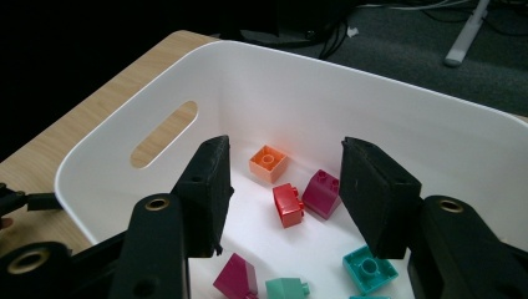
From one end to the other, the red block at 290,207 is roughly four centimetres.
